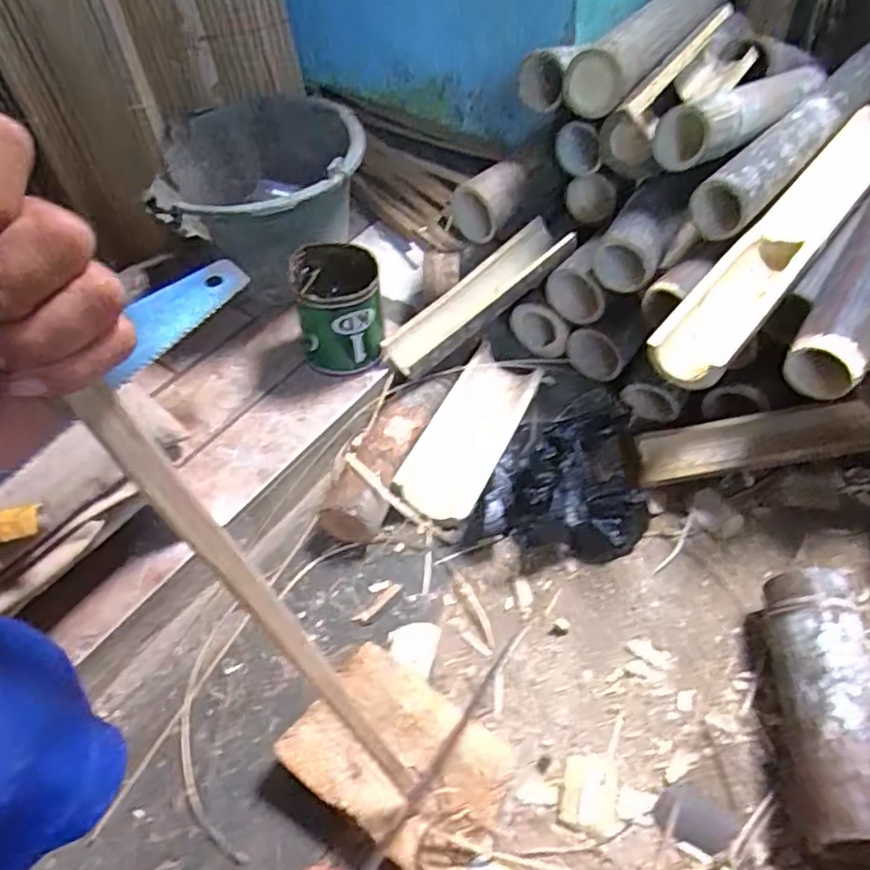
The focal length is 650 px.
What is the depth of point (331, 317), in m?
0.684
